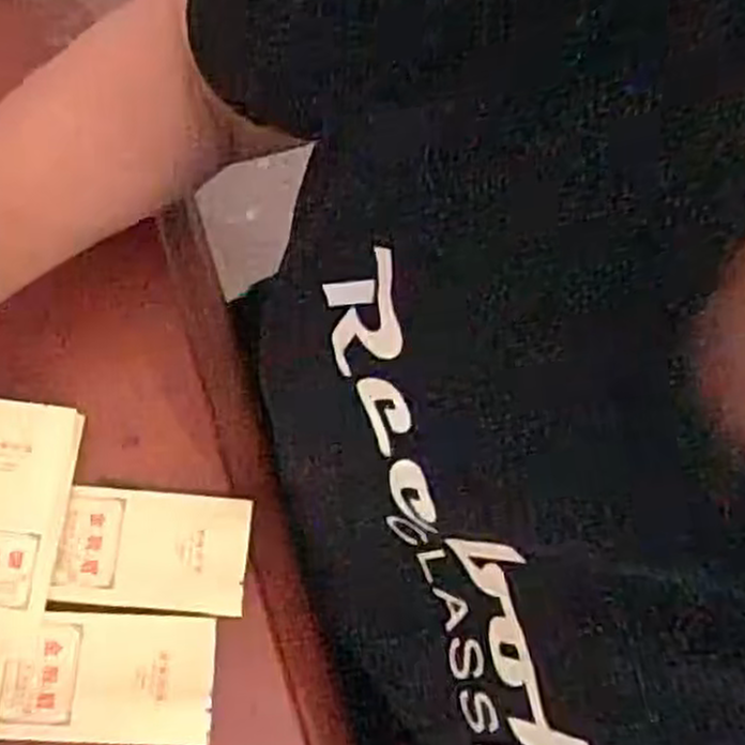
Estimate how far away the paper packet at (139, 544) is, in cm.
38.0
